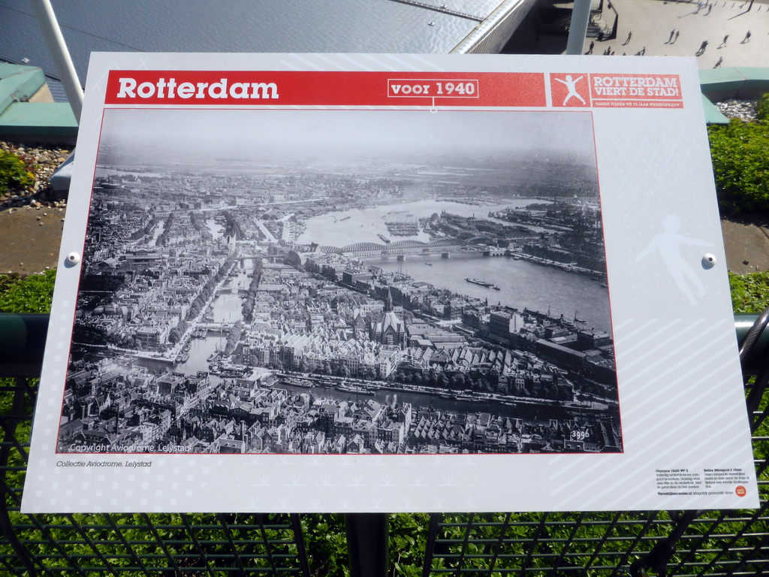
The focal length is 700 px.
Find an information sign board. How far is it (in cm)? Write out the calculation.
Location: (393, 291)
Endpoints: (55, 296), (728, 291)
Span in the image = sqrt((728 - 55)^2 + (296 - 291)^2) = 673 px
Actual span: about 58.0 cm
Depth = focal length * actual span / span in the image = 700 * 58.0 / 673 = 60.3 cm
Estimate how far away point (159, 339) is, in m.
0.595
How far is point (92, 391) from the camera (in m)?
0.584
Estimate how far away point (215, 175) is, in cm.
63.3
